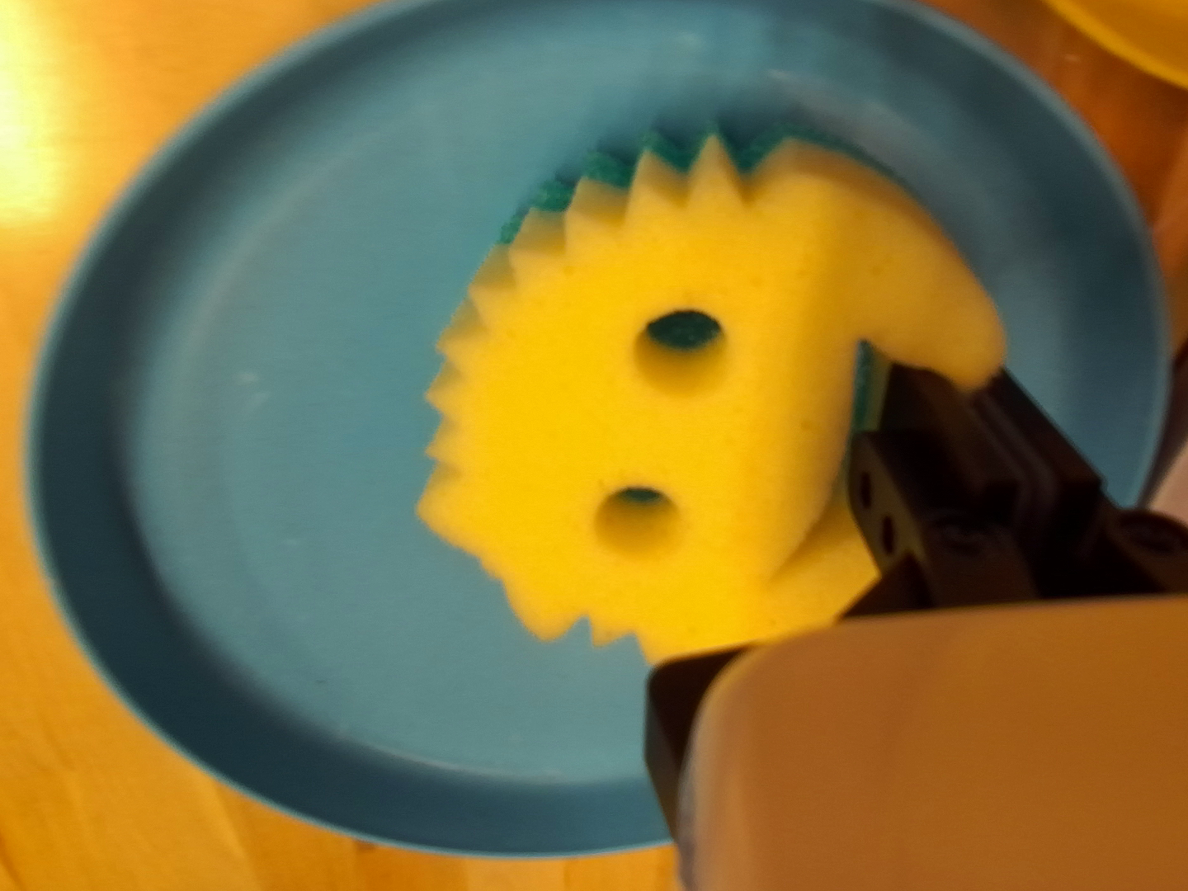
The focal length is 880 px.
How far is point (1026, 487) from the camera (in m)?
0.117
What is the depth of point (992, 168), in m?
0.178
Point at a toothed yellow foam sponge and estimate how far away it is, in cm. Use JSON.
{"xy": [803, 261], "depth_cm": 13.3}
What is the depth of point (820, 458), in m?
0.149
